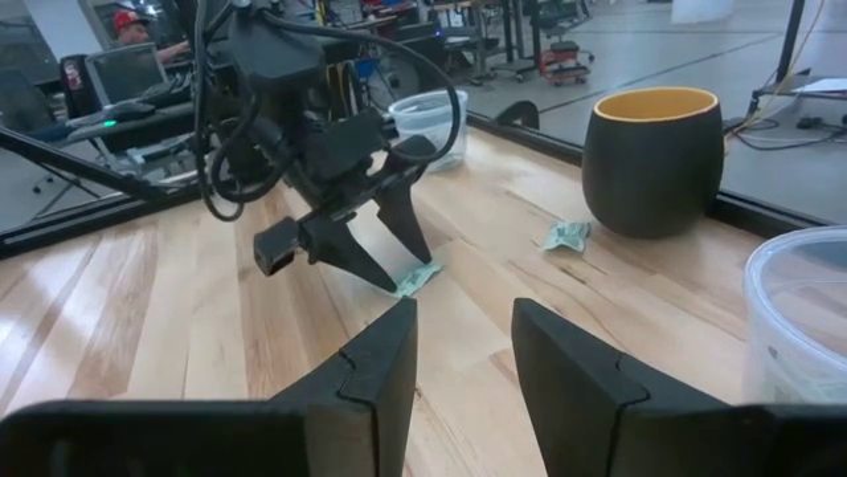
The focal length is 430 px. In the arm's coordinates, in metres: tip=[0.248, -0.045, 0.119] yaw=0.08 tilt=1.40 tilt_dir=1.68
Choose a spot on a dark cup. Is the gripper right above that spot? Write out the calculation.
Dark cup: pixel (654, 141)
Spot straight below the gripper: below the picture
Error right in the picture ~ 0.149 m
Error up in the picture ~ 0.217 m
Picture right, in the arm's axes = (cos(yaw), sin(yaw)) = (cos(0.08), sin(0.08)) = (0.997, 0.080)
Picture up, in the arm's axes = (-sin(yaw), cos(yaw)) = (-0.080, 0.997)
Move = error right * picture right + error up * picture up = 0.149 * (0.997, 0.080) + 0.217 * (-0.080, 0.997) = (0.131, 0.228) m
Target = tip + move = (0.248, -0.045) + (0.131, 0.228) = (0.379, 0.183) m
Distance to move = sqrt(0.131**2 + 0.228**2) = 0.263 m
Lined up (within 0.02 m)? 0.263 >= 0.02, so no
